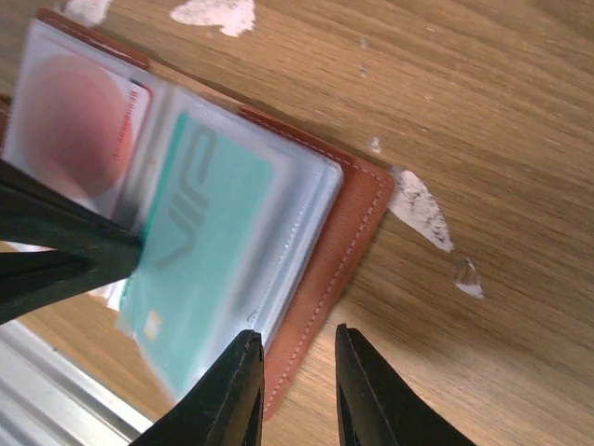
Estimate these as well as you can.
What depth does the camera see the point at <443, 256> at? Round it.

11 cm.

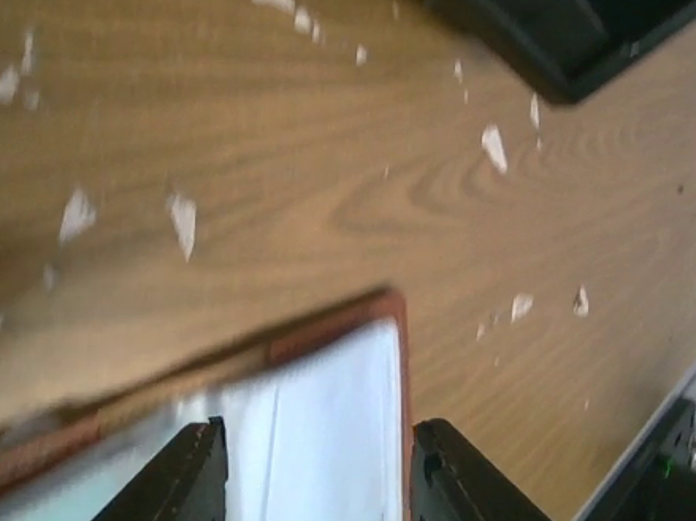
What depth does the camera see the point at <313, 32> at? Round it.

16 cm.

